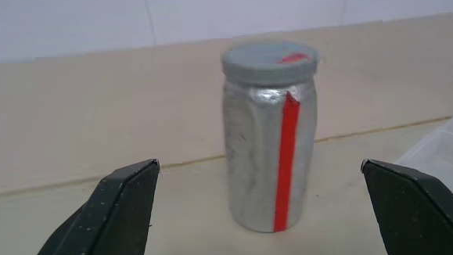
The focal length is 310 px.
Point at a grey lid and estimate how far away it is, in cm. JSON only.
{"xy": [267, 62], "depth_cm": 15.3}
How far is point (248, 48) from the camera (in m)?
0.172
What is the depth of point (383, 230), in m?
0.090
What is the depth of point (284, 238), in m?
0.200
